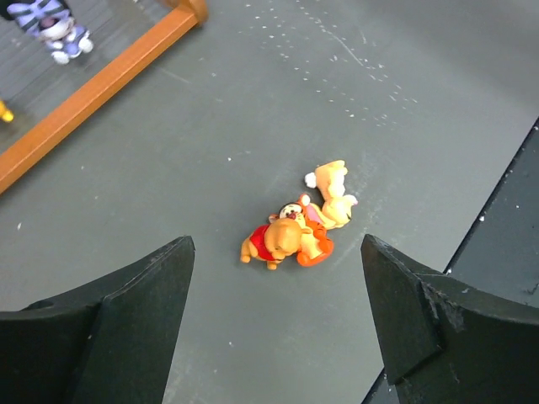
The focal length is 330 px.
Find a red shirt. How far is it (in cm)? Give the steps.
Location: (257, 239)
Edges: (259, 226), (263, 259)
Apparent size = √((263 - 259)² + (259 - 226)²) = 33 px
Physical size ≈ 2.3 cm
Distance from the camera = focal length · physical size / apparent size = 330 · 2.3 / 33 = 23.0 cm
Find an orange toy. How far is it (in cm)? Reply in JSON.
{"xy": [274, 241], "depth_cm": 21.6}
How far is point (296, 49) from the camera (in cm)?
29.4
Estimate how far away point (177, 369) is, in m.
0.235
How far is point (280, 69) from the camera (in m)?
0.289
